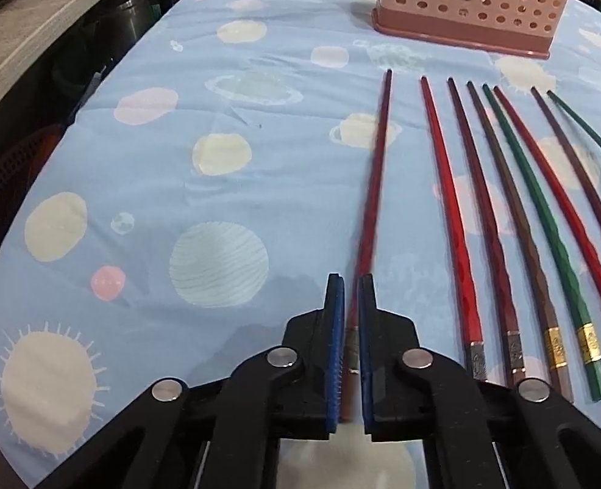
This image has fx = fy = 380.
The point at [497, 402] to the dark red chopstick near [372, 192], how far? Report lengths in mm. Just the number.
140
What's the camera's distance to the dark red chopstick near [372, 192]? Report lengths in mm. Just the number.
194
How far from the camera would you say the desk near [154, 181] is? Report lengths in mm. Just the number.
201
